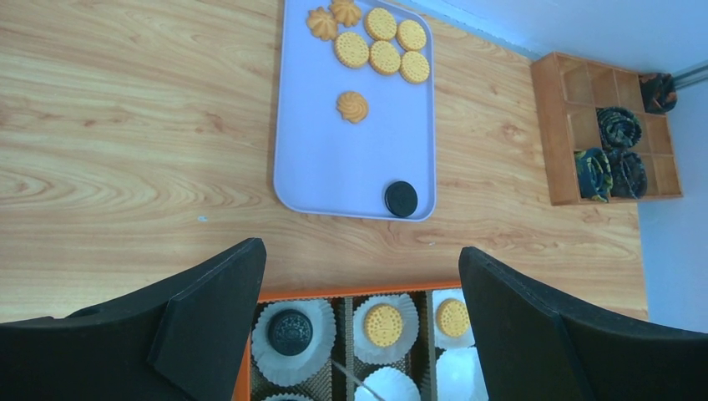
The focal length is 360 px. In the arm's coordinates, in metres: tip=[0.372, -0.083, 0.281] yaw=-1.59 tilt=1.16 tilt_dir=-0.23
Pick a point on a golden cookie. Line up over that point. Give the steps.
Golden cookie: pixel (381, 321)
Where the gripper would land: (251, 272)
Error right in the picture ≈ 0.152 m
Error up in the picture ≈ -0.052 m
Picture right, in the arm's axes = (cos(yaw), sin(yaw)) = (cos(-1.59), sin(-1.59)) = (-0.019, -1.000)
Picture up, in the arm's axes = (-sin(yaw), cos(yaw)) = (1.000, -0.019)
Move = error right × picture right + error up × picture up = 0.152 × (-0.019, -1.000) + (-0.052) × (1.000, -0.019) = (-0.055, -0.151) m
Goal = tip + move = (0.372, -0.083) + (-0.055, -0.151) = (0.317, -0.234) m
Distance to move = √((-0.055)² + (-0.151)²) = 0.161 m
Lined up already (within 0.02 m)? 0.161 ≥ 0.02, so no
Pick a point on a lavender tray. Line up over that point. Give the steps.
Lavender tray: pixel (342, 159)
Where the gripper would land: (251, 272)
Error right in the picture ≈ 0.096 m
Error up in the picture ≈ 0.142 m
Picture right, in the arm's axes = (cos(yaw), sin(yaw)) = (cos(-1.59), sin(-1.59)) = (-0.019, -1.000)
Picture up, in the arm's axes = (-sin(yaw), cos(yaw)) = (1.000, -0.019)
Move = error right × picture right + error up × picture up = 0.096 × (-0.019, -1.000) + 0.142 × (1.000, -0.019) = (0.140, -0.099) m
Goal = tip + move = (0.372, -0.083) + (0.140, -0.099) = (0.512, -0.182) m
Distance to move = √(0.140² + (-0.099)²) = 0.171 m
Lined up already (within 0.02 m)? 0.171 ≥ 0.02, so no
